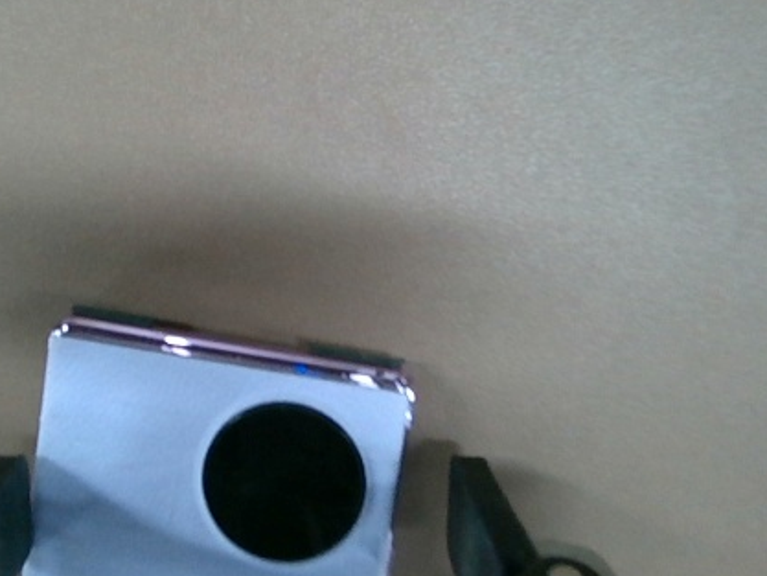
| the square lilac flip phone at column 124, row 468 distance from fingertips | 3.3 centimeters |
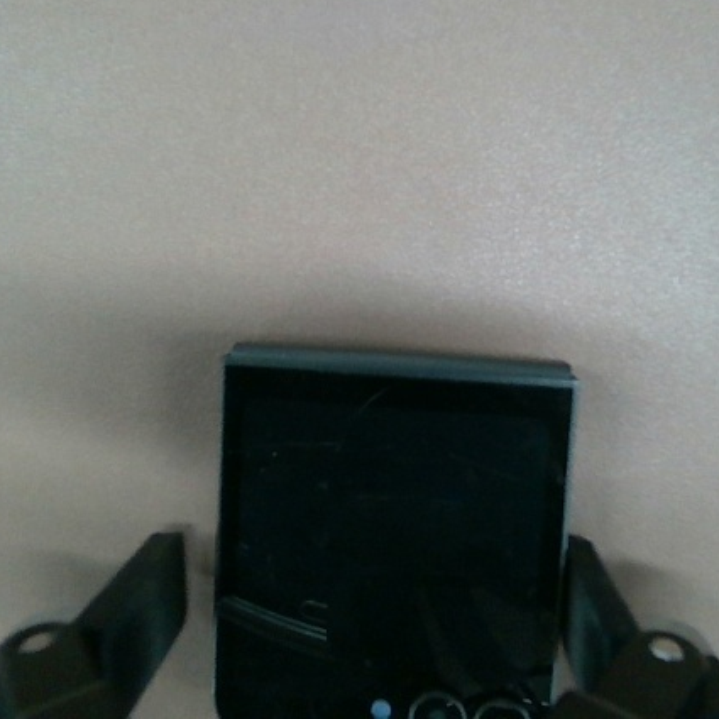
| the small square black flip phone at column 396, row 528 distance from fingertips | 3.8 centimeters |
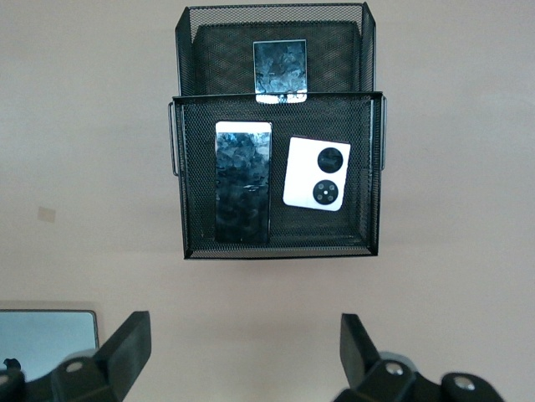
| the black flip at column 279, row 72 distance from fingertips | 37.2 centimeters |
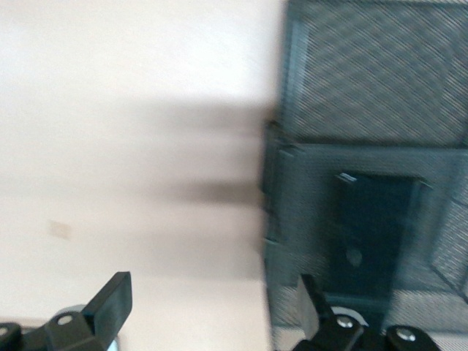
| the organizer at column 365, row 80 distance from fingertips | 29.0 centimeters |
